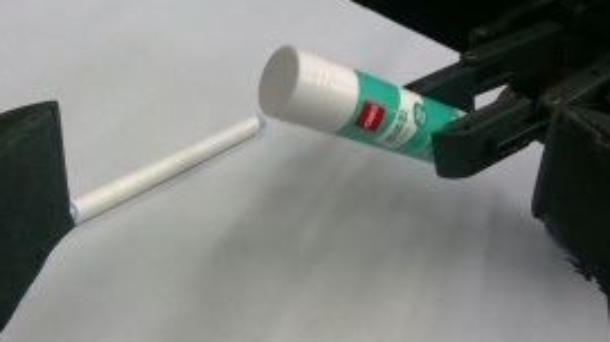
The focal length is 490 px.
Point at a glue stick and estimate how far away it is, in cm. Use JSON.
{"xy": [318, 95], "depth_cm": 16.4}
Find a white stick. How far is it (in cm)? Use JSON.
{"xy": [127, 187], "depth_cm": 26.0}
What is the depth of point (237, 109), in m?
0.35
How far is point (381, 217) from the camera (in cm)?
30.9
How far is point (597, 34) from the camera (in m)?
0.21
